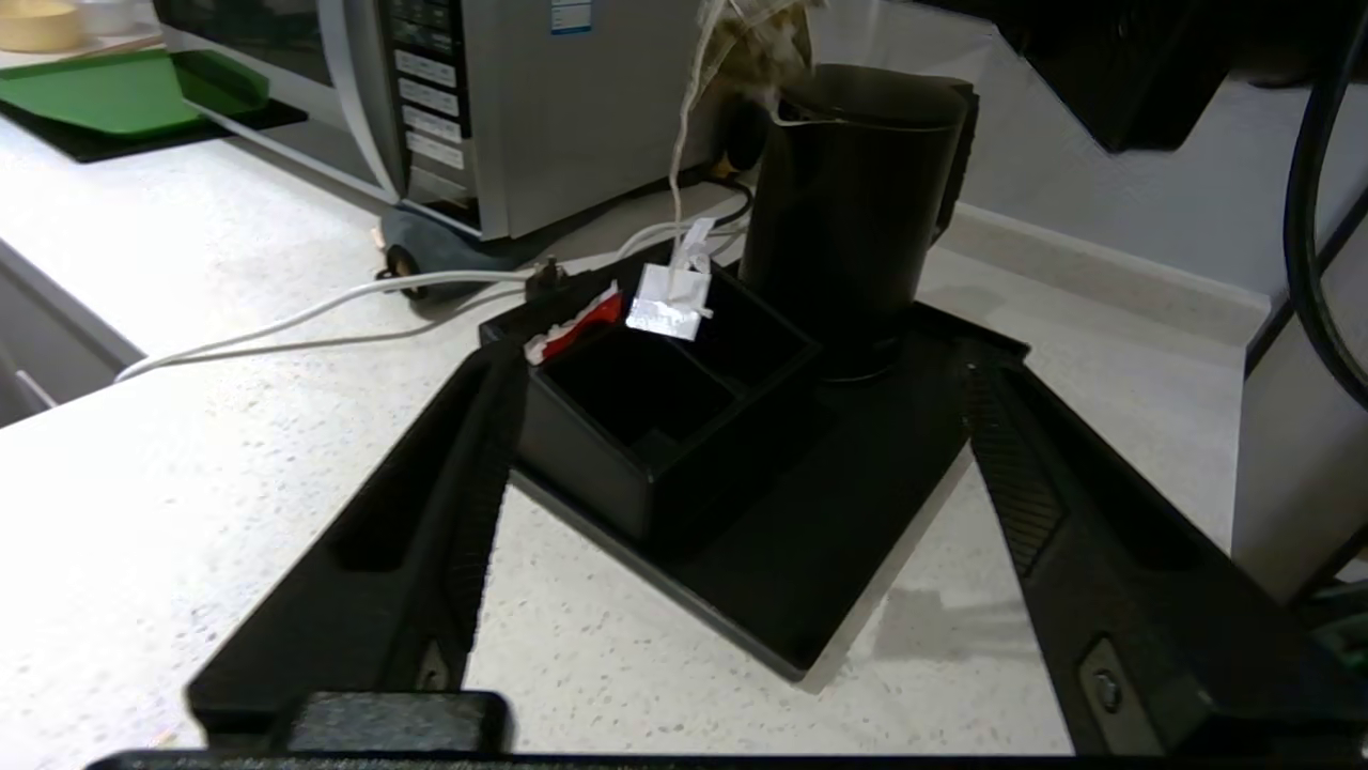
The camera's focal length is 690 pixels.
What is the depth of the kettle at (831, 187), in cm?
44.8
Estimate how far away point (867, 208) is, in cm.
41.9
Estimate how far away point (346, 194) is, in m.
0.679
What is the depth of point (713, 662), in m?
0.317
